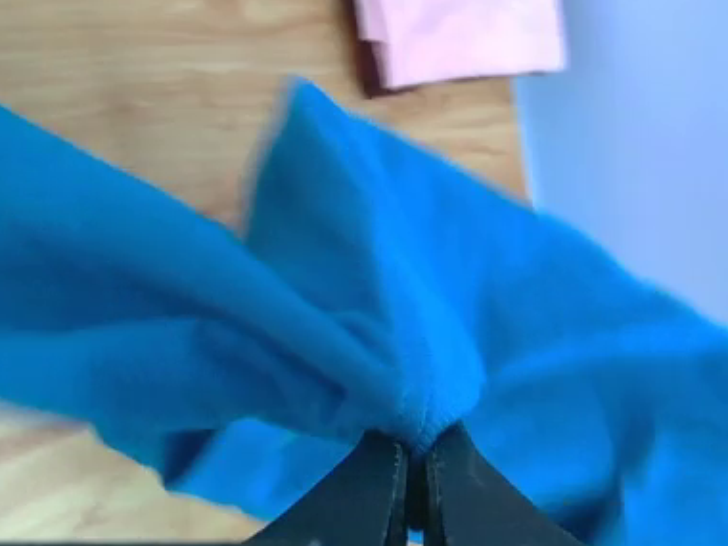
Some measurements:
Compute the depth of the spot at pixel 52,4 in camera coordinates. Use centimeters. The camera is 47.8 cm from the spot at pixel 52,4.
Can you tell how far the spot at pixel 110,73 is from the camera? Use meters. Close to 0.500 m.
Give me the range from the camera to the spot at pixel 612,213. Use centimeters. 79.0 cm from the camera.
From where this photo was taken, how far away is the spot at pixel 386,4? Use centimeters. Depth: 59.3 cm.
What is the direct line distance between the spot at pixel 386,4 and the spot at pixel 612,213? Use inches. Just about 13.8 in.
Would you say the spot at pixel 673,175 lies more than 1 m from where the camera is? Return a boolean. False
